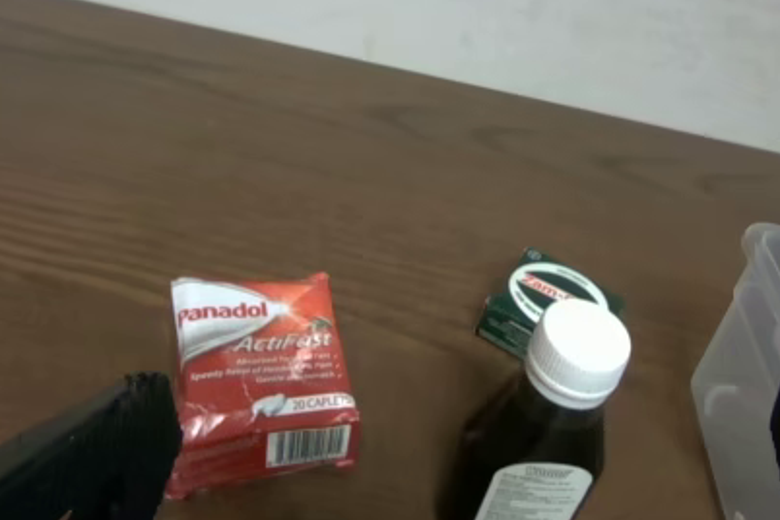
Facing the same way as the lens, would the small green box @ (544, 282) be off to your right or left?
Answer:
Right
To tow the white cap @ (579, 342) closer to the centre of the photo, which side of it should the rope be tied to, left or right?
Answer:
Left
